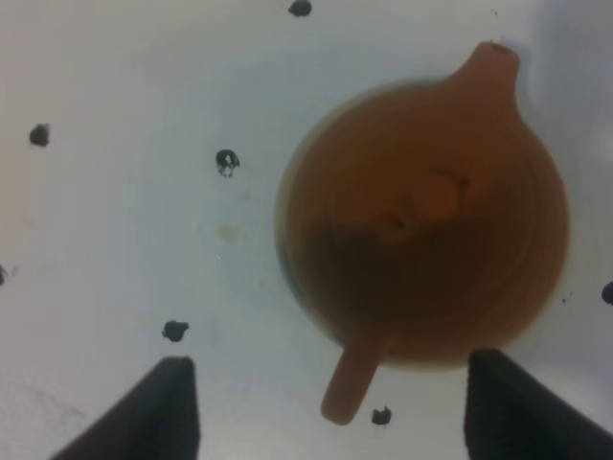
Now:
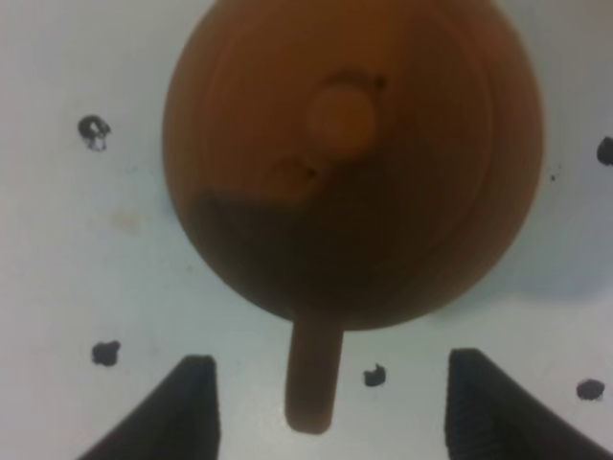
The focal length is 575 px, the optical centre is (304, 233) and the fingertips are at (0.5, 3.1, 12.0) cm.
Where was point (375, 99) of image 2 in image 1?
[459, 190]
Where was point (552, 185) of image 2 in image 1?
[562, 305]
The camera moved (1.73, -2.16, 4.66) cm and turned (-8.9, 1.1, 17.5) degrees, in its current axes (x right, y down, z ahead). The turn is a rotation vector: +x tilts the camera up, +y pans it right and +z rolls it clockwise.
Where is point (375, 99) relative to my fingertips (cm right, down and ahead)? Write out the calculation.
Same point in image 1: (459, 190)
Lens distortion: small
Corrected for the turn = (459, 190) rotated by (8.9, -1.1, -17.5) degrees = (418, 56)
Disparity in x = 418 − 375 = 43 px
Pixels from centre = 418 − 304 = 114 px
Depth = (focal length × move right − pixels from centre × move ahead) / disparity = (575 × 1.73 − 114 × 4.66) / 43 = (994.75 − 531.24) / 43 = 463.51 / 43 = 10.8 cm
Right of the camera = (x − centre x) × depth / focal length = (375 − 304) × 10.8 / 575 = 1.3 cm
Down from the camera = (y − centre y) × depth / focal length = (99 − 233) × 10.8 / 575 = -2.5 cm
From the fingertips = (right, down, depth) − fingertips = (1.3, -2.5, 10.8) − (0.5, 3.1, 12.0) = (0.8, -5.6, -1.2) cm
Is that point where the fingertips would close? no
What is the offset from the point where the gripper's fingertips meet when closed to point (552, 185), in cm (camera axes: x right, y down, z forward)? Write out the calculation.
Same point in image 1: (562, 305)
Lens distortion: small
Corrected for the turn = (562, 305) rotated by (8.9, -1.1, -17.5) degrees = (546, 138)
Disparity in y = 138 − 185 = -47 px
Pixels from centre = 138 − 233 = -95 px
Depth = (focal length × move down − pixels from centre × move ahead) / disparity = (575 × (-2.16) − (-95) × 4.66) / (-47) = (-1242 − (-442.7)) / (-47) = -799.3 / (-47) = 17.0 cm
Right of the camera = (x − centre x) × depth / focal length = (552 − 304) × 17.0 / 575 = 7.3 cm
Down from the camera = (y − centre y) × depth / focal length = (185 − 233) × 17.0 / 575 = -1.4 cm
From the fingertips = (right, down, depth) − fingertips = (7.3, -1.4, 17.0) − (0.5, 3.1, 12.0) = (6.8, -4.5, 5.0) cm
Is that point where the fingertips would close? no
